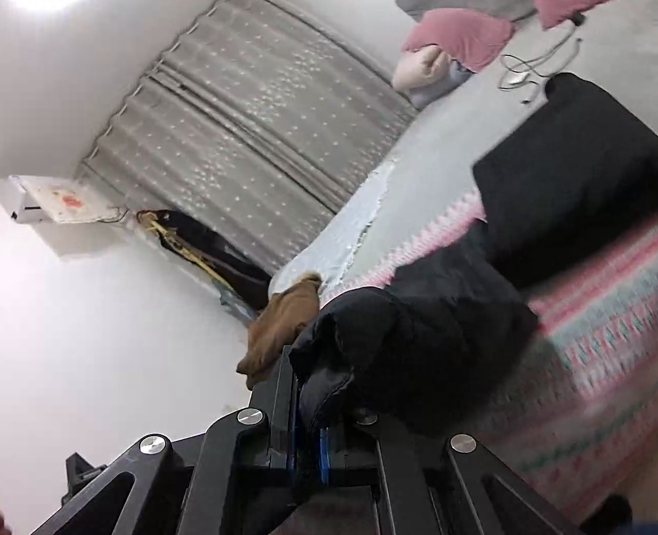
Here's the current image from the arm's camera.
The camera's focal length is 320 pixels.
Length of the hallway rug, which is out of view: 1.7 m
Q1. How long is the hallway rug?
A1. The hallway rug is 1.7 m long.

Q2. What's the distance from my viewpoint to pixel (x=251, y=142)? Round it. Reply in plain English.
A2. Seen from the camera, pixel (x=251, y=142) lies at a depth of 292 cm.

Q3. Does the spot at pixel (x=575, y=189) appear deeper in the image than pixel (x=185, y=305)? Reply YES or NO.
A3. NO.

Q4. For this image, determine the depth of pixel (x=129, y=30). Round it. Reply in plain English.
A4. Pixel (x=129, y=30) is at a depth of 186 cm.

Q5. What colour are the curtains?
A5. The curtains are grey.

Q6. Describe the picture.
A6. A tilted view of a bedroom shows a black gripper holding dark fabric over a bed with a patterned cover, with pillows and a cable on the bed and curtains behind it.

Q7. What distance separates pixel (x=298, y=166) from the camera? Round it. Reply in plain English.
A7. The scene depth at pixel (x=298, y=166) is 305 cm.

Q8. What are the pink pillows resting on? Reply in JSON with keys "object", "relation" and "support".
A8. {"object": "pink pillows", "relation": "on", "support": "bed"}

